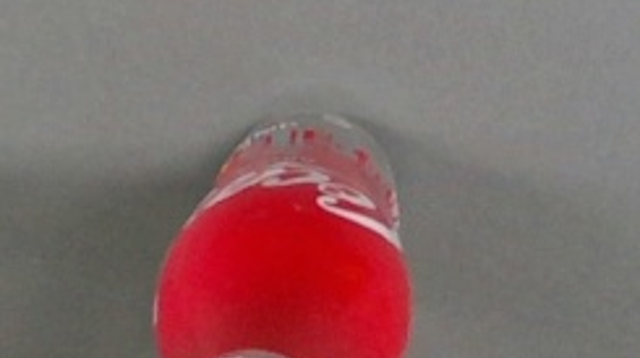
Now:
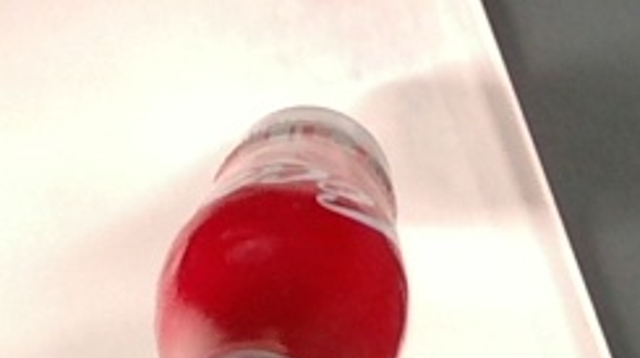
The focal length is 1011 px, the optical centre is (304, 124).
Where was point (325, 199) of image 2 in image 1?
moved
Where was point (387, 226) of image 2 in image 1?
moved
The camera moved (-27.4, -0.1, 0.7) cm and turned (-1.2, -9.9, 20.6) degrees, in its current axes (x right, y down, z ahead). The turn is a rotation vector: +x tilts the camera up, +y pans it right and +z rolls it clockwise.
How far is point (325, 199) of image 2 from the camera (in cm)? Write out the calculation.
Same point in image 1: it moved, so can't triangulate
Estimated depth ≈ 20.3 cm
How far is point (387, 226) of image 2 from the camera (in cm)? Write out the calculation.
Same point in image 1: it moved, so can't triangulate
Estimated depth ≈ 21.3 cm
